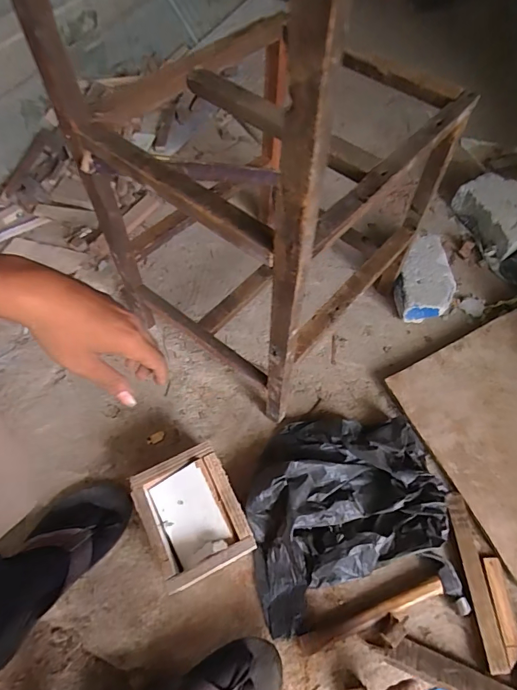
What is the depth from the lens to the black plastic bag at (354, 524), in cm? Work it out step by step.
Edges: (297, 419), (297, 635)
True span across the view: about 33.9 cm
Span in pixels = 635 - 419 = 216 px
Focal length: about 400 px
Depth = focal length * true span / span in pixels = 400 * 33.9 / 216 = 62.8 cm
